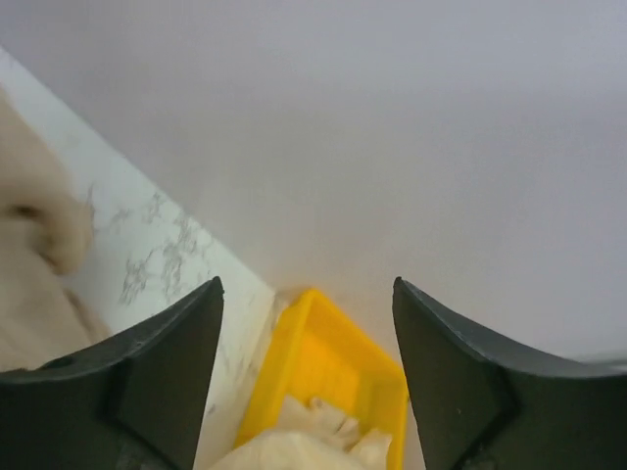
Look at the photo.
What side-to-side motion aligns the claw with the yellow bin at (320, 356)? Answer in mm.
16 mm right or so.
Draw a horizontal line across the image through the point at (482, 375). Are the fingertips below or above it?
In the image, the fingertips are above the point at (482, 375).
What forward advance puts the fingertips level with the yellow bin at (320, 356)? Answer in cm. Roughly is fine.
About 14 cm, forward only.
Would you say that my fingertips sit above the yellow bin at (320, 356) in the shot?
Yes.
